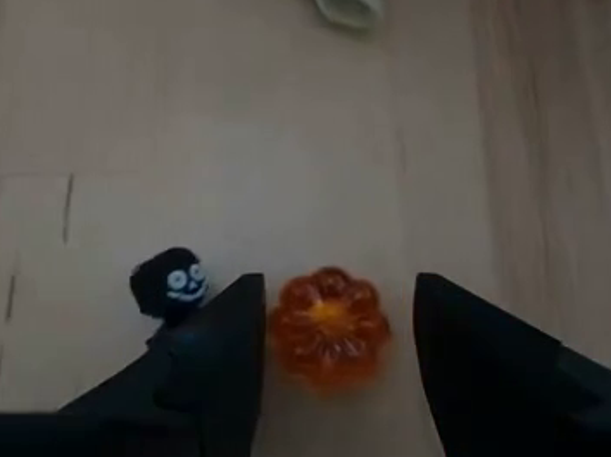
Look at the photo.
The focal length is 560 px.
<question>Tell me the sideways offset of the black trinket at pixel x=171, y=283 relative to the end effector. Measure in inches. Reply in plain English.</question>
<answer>The side-to-side move that centers the gripper on the black trinket at pixel x=171, y=283 is 1.2in to the left.</answer>
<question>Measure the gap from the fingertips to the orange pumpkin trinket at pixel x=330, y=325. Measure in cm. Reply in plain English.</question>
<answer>The orange pumpkin trinket at pixel x=330, y=325 lies roughly 0.5cm from the fingertips.</answer>
